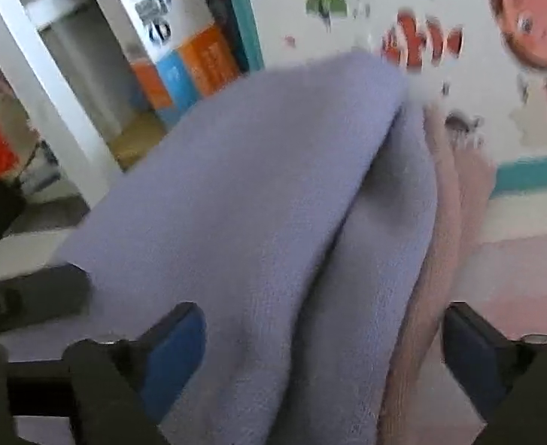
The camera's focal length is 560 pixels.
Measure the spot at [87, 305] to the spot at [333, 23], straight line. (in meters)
0.165 meters
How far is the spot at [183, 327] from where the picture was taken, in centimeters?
12.1 centimeters
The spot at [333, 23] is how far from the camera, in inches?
9.8 inches
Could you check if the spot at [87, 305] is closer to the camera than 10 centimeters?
No
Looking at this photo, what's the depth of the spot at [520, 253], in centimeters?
20.1 centimeters
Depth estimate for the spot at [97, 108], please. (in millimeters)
404 millimeters
